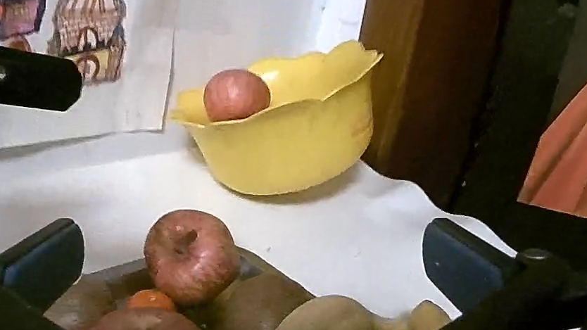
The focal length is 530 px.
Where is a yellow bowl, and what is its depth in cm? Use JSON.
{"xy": [290, 136], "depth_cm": 43.5}
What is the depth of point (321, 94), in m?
0.580
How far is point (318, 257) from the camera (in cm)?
43.4
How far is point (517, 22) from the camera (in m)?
0.694
